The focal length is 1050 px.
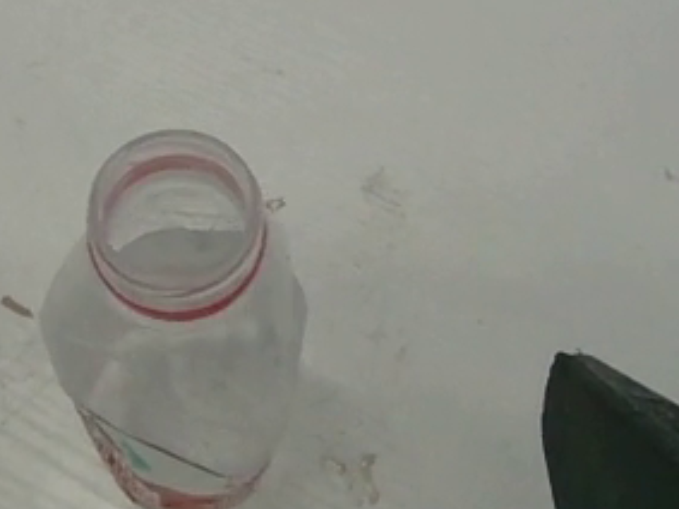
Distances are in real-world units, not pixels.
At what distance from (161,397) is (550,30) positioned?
0.238m

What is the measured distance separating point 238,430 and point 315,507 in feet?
0.328

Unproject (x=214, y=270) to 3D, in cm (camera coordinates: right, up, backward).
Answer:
(-2.2, -0.3, -18.1)

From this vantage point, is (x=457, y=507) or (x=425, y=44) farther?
(x=425, y=44)

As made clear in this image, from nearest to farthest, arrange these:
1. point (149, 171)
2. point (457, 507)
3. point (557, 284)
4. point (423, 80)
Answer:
point (149, 171), point (457, 507), point (557, 284), point (423, 80)

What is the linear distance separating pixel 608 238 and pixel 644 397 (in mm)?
245

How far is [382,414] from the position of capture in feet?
1.100

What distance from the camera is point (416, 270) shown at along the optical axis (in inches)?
13.93

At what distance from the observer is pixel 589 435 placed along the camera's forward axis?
130 mm

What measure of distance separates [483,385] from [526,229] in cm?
5.8

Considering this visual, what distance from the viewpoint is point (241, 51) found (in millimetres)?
381

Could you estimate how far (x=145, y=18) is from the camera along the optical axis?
1.259 ft

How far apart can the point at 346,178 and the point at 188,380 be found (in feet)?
0.552

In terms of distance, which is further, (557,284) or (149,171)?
(557,284)

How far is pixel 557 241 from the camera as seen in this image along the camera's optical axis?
0.360m

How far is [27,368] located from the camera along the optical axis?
1.094 feet

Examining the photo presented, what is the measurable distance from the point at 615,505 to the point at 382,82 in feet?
0.899

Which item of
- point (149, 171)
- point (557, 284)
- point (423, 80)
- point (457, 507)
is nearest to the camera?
point (149, 171)

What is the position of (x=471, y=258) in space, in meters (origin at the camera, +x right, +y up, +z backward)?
(0.044, -0.001, -0.356)

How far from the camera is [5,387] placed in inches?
13.02

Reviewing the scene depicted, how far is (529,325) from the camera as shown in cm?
34.9

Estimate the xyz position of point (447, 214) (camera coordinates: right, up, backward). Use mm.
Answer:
(37, 14, -362)
